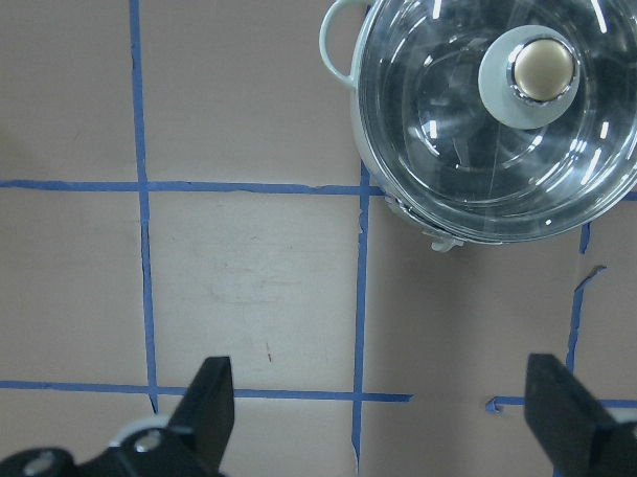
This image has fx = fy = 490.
What left-right shift would put the TCP in line with the lid at [515, 114]? Tell me briefly. Probably 0.101 metres right.
Along the approach direction, how far is the lid at [515, 114] past the fingertips? Tell me briefly. Roughly 0.198 metres ahead of the tips.
Determine the vertical component, in the gripper camera image, of the lid at [515, 114]'s offset from the gripper's pointing line. Tell me briefly. Just 0.092 metres up.
